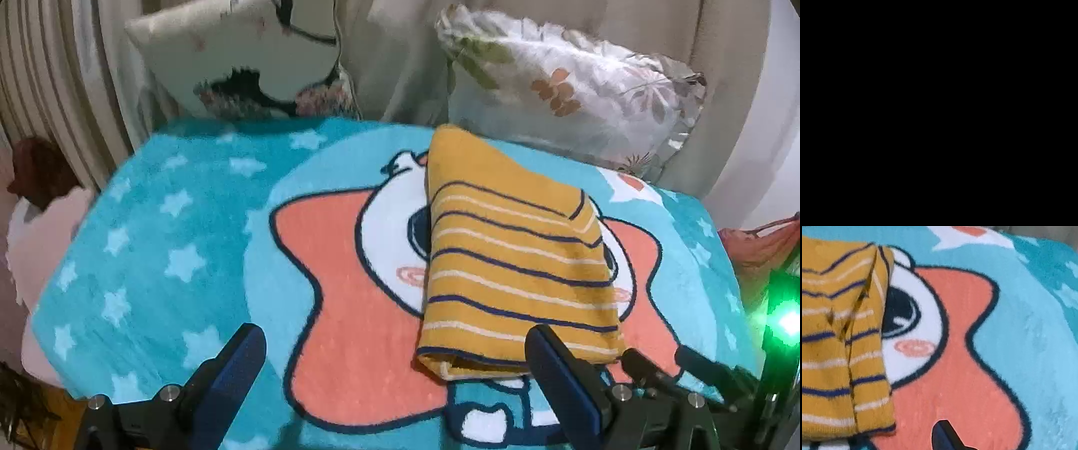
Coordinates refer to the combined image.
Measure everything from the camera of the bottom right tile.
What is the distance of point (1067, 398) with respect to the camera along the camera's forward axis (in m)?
0.244

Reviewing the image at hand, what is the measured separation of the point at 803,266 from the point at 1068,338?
326 millimetres

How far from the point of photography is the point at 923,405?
0.213 m

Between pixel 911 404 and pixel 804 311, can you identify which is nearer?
pixel 804 311

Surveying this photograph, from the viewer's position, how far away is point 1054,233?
47.9 cm

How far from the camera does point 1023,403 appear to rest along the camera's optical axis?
23.4 cm

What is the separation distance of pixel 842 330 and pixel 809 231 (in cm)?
27.1

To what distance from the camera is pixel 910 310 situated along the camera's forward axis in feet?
0.906

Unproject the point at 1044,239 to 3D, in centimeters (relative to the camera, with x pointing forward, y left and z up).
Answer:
(48.4, -24.3, 21.1)

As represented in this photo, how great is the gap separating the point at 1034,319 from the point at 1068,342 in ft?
0.184

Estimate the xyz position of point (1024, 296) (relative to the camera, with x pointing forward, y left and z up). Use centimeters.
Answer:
(32.6, -11.8, 5.7)

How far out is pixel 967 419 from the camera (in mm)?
214

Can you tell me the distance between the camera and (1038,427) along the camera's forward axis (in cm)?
22.2

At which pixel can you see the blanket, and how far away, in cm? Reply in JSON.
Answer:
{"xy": [1049, 362], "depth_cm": 26.8}

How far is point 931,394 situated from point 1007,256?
0.874 ft

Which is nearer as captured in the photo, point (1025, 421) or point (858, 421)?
point (858, 421)

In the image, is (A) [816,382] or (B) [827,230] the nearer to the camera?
(A) [816,382]

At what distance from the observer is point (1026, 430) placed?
0.218 meters
